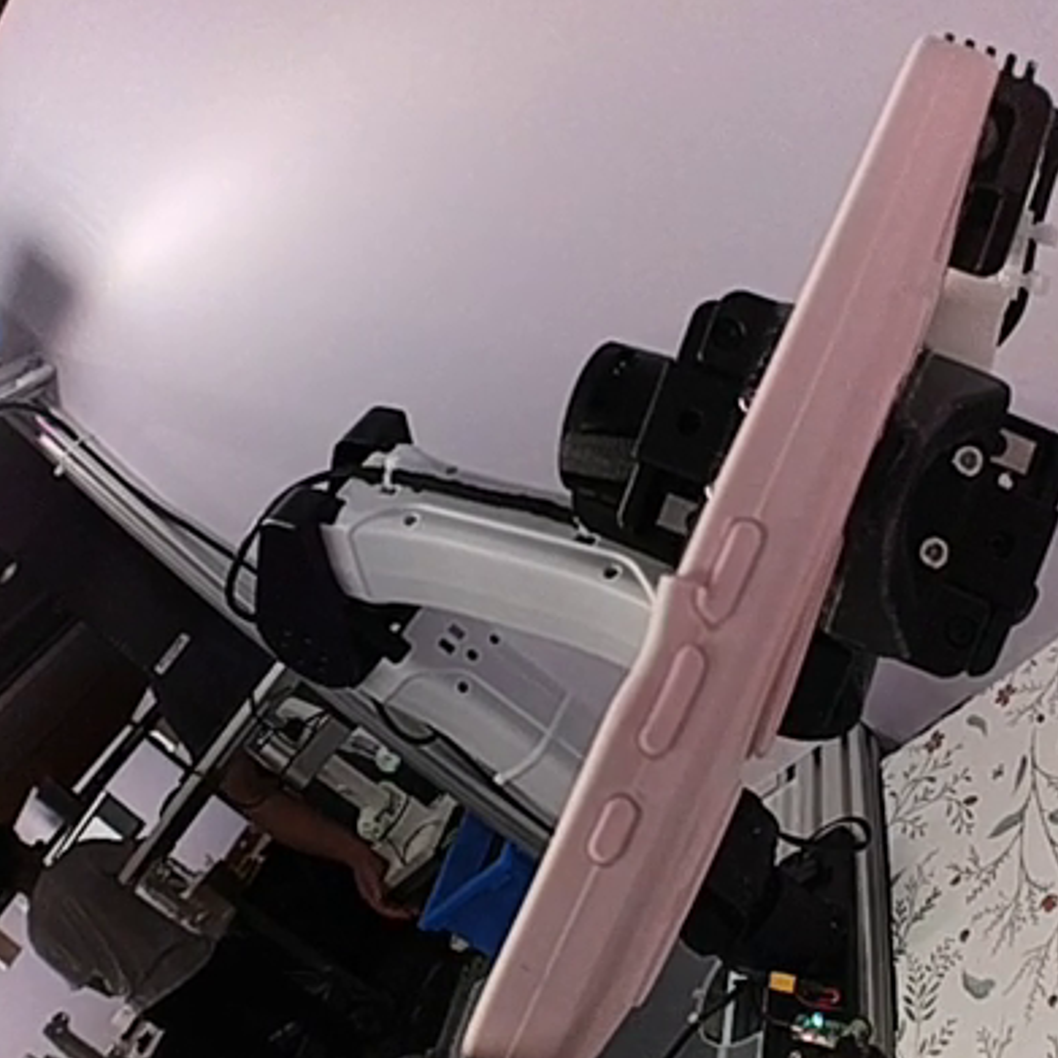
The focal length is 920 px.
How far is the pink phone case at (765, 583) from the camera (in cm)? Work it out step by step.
Physical size ≈ 1.5 cm
Edges: (689, 550), (818, 607)
Apparent size = √((818 - 689)² + (607 - 550)²) = 141 px
Depth = focal length × physical size / apparent size = 920 × 1.5 / 141 = 9.8 cm
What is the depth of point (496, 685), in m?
0.475
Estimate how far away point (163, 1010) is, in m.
2.904
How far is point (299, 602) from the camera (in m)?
0.417
